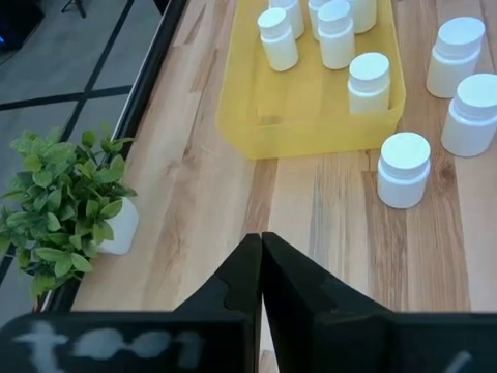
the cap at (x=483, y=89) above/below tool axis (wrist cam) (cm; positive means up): 4.0
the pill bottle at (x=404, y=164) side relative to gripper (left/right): right
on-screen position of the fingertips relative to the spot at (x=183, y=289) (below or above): above
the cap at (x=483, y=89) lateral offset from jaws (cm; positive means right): 18.9
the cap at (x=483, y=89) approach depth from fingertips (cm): 18.2
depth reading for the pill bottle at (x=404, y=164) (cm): 26.0
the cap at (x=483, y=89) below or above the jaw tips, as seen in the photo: above
